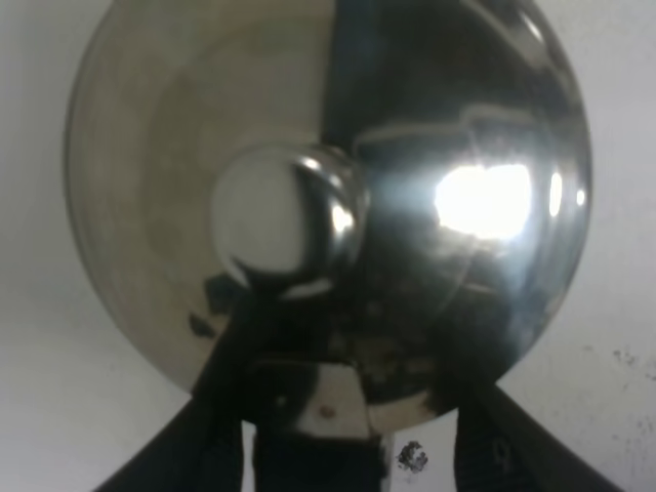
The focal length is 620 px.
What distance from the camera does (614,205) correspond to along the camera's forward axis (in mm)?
165

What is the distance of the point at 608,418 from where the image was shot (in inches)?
7.09

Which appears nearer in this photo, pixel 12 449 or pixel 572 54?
pixel 572 54

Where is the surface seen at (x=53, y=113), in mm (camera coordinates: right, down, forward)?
(-89, -43, 200)

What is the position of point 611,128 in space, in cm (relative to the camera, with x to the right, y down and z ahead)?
(7.2, -3.1, 16.3)

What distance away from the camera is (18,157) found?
0.674 ft

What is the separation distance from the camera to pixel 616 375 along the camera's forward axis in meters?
0.177

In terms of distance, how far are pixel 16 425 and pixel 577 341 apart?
0.630ft

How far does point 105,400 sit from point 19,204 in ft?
0.236

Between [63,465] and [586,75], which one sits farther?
[63,465]

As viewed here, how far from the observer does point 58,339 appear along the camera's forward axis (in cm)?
21.5

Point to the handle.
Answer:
(319, 411)

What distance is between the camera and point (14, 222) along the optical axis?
0.210 m

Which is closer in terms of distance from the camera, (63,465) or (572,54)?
(572,54)

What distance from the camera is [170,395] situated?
0.693 ft

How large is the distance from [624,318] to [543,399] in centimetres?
3.3

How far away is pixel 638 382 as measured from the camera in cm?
17.5

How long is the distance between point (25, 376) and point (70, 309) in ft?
0.105
